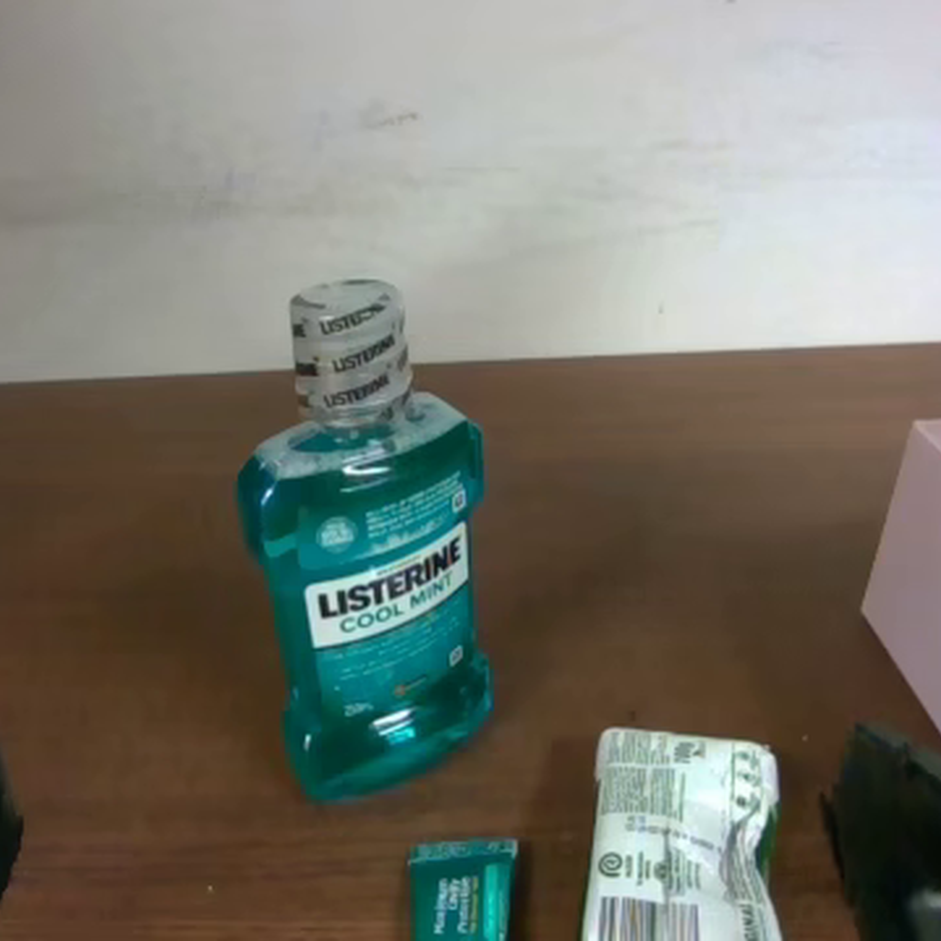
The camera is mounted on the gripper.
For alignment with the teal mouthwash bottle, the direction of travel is left.
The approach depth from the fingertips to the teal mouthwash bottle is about 0.141 m.
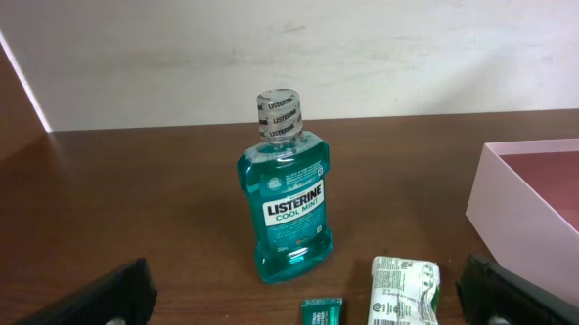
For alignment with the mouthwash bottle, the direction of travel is left.
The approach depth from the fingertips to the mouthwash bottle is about 0.141 m.
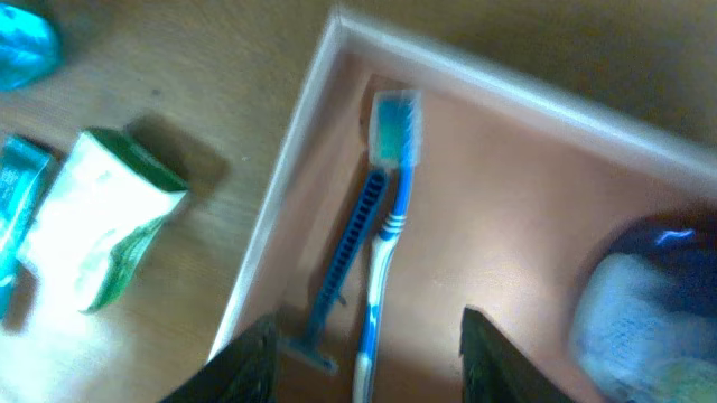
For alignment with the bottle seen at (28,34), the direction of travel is left.
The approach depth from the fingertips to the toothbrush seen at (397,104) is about 0.114 m.
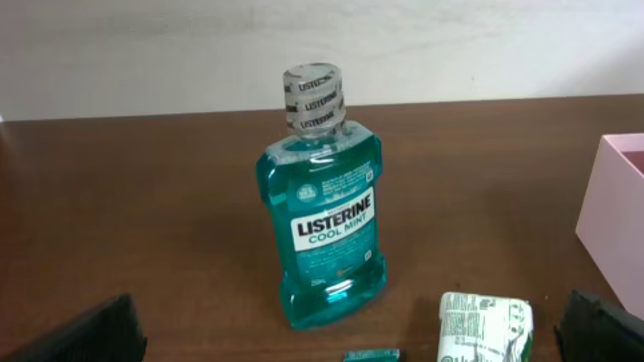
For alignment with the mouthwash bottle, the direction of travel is left.
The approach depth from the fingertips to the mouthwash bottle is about 0.141 m.
